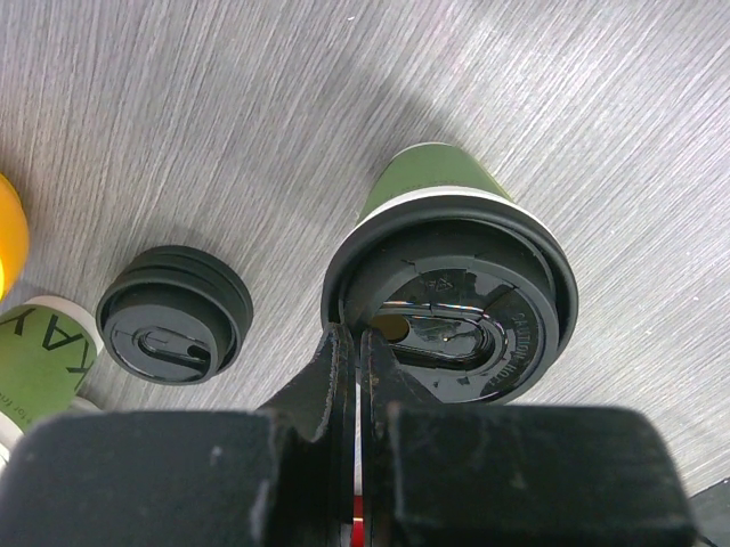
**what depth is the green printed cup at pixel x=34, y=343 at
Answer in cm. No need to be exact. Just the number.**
27

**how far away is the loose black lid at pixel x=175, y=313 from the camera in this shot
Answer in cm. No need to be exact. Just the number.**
26

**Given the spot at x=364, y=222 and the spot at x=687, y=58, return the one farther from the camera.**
spot at x=687, y=58

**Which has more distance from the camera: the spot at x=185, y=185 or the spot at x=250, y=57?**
spot at x=185, y=185

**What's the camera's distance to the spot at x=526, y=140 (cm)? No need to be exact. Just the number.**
24

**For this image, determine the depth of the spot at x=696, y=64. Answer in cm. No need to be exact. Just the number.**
21

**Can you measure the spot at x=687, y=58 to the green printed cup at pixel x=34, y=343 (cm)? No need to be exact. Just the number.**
39

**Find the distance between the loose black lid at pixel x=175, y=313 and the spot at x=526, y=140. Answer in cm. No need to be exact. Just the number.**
22

